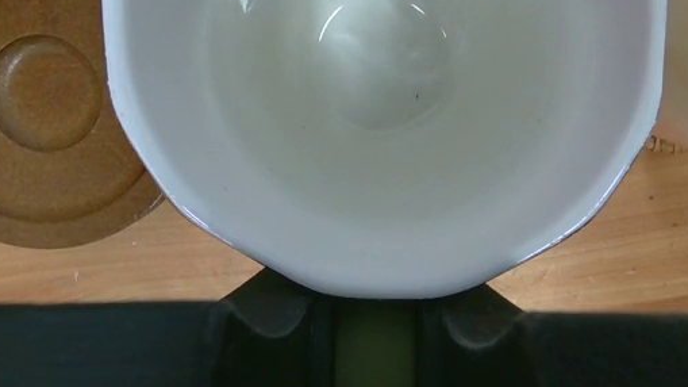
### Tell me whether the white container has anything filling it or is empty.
The white container looks empty, apart from a few tiny specks.

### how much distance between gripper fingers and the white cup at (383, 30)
53 mm.

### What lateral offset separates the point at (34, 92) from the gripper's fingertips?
123 mm to the left to line up with the point at (34, 92).

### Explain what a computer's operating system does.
An operating system manages the computer's hardware and lets other programs run on it.

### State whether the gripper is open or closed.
I can't tell for sure, because the white container hides part of the gripper.

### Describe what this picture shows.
A close view from above of a white, bowl-like container in front of a dark gripper, with a round brown wooden piece to the left on a wood-grain surface.

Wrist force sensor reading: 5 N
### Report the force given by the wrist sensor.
The wrist force sensor reads 5 N.

